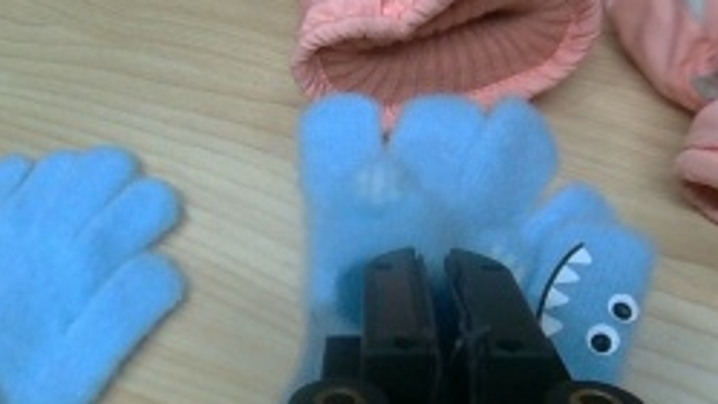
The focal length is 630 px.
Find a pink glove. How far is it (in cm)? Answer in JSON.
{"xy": [448, 10], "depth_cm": 18.7}
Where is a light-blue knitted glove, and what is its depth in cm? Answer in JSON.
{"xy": [47, 287], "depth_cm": 18.8}
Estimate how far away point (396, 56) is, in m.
0.197
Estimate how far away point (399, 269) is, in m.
0.104
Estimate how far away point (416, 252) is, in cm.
11.6
